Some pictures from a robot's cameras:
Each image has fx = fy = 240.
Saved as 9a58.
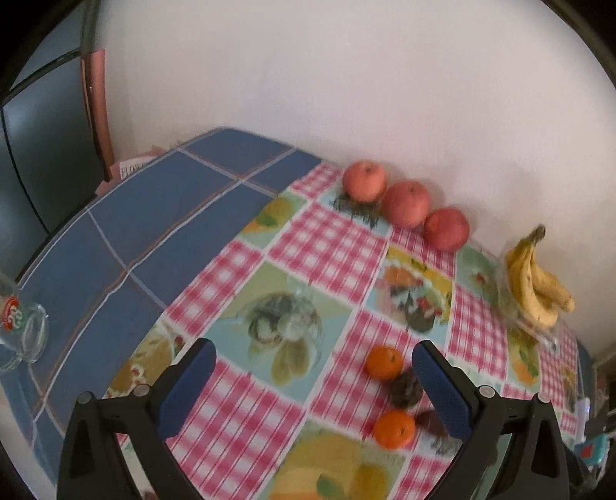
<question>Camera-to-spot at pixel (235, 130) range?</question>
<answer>approximately 460 millimeters</answer>
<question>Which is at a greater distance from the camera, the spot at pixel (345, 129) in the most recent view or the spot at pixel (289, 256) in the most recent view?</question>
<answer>the spot at pixel (345, 129) in the most recent view</answer>
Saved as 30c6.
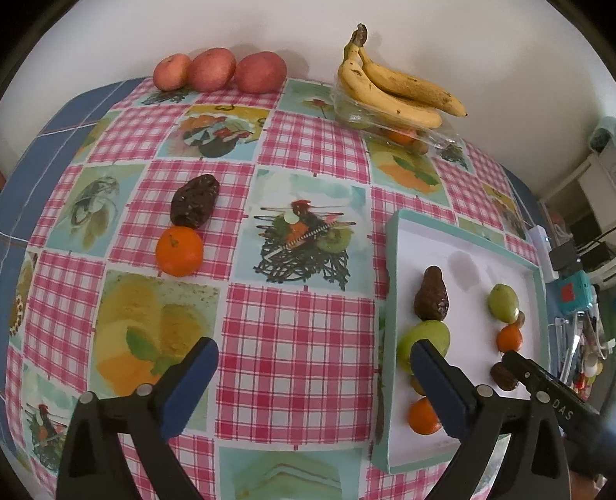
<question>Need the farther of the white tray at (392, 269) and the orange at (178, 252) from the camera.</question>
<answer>the white tray</answer>
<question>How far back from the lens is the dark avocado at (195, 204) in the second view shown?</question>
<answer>approximately 170 millimeters</answer>
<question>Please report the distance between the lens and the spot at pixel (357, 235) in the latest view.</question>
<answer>approximately 225 millimeters</answer>
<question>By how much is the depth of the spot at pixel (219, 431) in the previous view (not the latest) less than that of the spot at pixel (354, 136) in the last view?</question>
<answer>137 millimeters</answer>
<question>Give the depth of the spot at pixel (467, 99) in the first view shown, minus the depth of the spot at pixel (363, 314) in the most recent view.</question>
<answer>45 millimeters</answer>
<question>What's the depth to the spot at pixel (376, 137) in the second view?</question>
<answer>approximately 307 millimeters</answer>
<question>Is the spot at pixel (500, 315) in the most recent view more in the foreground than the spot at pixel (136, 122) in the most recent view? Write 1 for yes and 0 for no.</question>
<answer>1</answer>
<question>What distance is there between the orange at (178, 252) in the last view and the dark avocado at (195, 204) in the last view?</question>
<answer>approximately 41 millimeters</answer>
